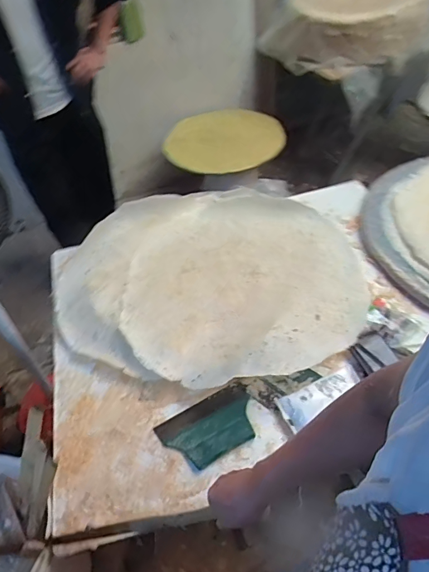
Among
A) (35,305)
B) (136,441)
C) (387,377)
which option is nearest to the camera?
(387,377)

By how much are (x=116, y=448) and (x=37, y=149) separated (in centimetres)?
126.6

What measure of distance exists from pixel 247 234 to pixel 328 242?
0.21m

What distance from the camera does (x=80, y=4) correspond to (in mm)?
1780

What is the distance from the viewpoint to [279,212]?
1.17 metres

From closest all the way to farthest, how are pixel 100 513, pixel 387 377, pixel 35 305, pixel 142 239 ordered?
pixel 387 377 < pixel 100 513 < pixel 142 239 < pixel 35 305

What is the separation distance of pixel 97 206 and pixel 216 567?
4.721 feet

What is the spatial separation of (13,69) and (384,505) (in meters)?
1.61

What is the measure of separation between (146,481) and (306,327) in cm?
43.1

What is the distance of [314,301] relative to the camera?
96.1cm

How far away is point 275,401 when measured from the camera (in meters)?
0.85

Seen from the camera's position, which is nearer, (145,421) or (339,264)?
(145,421)

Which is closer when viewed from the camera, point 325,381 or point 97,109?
point 325,381

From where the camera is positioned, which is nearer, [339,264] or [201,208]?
[339,264]

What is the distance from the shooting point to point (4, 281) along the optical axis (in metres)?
2.12

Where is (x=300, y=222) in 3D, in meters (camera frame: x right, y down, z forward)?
(0.228, -0.168, 1.147)

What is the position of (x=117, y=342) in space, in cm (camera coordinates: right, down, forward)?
(-21.0, 12.2, 93.3)

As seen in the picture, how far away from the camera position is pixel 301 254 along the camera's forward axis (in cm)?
109.1

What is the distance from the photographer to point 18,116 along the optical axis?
1524 mm

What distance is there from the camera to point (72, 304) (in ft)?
3.46

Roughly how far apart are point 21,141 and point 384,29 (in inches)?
57.24

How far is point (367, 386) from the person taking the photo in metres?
0.47

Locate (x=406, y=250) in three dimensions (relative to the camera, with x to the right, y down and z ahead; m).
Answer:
(0.481, -0.090, 1.079)
